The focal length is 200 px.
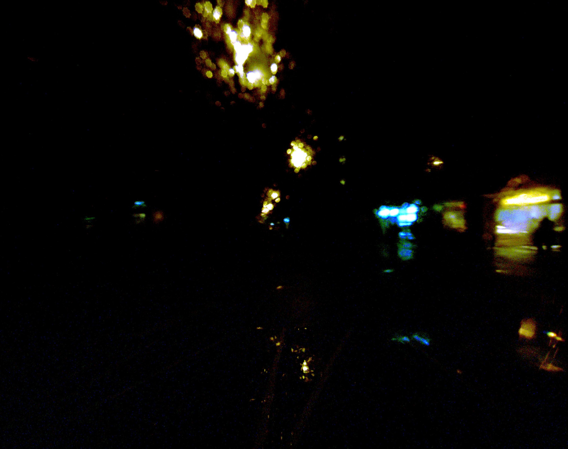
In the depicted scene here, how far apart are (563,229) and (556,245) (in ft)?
2.36

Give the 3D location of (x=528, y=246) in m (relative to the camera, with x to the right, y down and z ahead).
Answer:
(12.02, 0.98, 9.86)

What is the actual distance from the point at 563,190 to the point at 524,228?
14.9 feet

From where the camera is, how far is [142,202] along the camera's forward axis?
606 inches

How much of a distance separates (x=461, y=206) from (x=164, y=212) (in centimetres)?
2107

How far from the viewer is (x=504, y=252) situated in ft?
34.5

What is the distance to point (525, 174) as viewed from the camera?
9.58 metres

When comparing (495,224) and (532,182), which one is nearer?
(532,182)

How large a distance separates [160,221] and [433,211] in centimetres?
2107

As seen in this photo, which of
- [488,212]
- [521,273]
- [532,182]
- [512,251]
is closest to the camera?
[521,273]

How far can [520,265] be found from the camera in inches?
306

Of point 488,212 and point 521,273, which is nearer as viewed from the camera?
point 521,273

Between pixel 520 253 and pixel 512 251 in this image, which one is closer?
pixel 520 253

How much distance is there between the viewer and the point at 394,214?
1790cm

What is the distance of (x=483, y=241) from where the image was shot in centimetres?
1127

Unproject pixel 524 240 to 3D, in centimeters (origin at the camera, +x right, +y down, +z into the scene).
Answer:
(1379, 81, 1148)

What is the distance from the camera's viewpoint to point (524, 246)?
10120 mm

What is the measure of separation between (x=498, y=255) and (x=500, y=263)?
85.0 inches

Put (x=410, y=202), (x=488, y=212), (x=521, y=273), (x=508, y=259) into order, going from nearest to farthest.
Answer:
(x=521, y=273), (x=508, y=259), (x=488, y=212), (x=410, y=202)

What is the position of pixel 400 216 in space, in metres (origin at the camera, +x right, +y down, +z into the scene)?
(10.40, -0.93, 18.01)

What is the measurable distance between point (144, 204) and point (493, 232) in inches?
916

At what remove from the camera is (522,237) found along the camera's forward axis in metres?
11.5

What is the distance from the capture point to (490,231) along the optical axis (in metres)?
11.2
